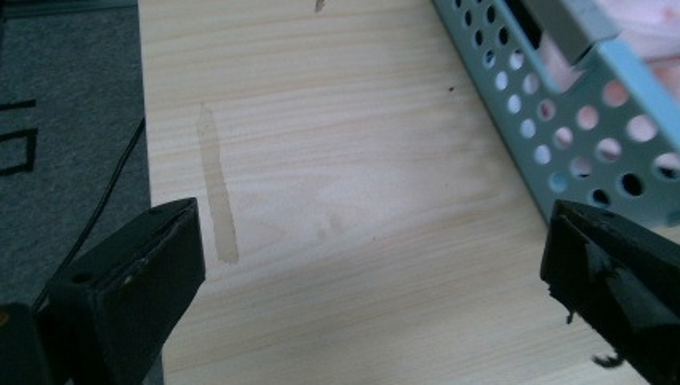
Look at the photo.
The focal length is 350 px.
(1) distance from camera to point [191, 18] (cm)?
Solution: approximately 21.4 centimetres
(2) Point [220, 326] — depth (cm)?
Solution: approximately 15.0 centimetres
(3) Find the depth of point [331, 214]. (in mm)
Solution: approximately 173 millimetres
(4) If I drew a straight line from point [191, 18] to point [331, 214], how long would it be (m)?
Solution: approximately 0.153 metres
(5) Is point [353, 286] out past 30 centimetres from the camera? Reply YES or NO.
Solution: NO
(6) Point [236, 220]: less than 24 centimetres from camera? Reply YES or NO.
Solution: YES
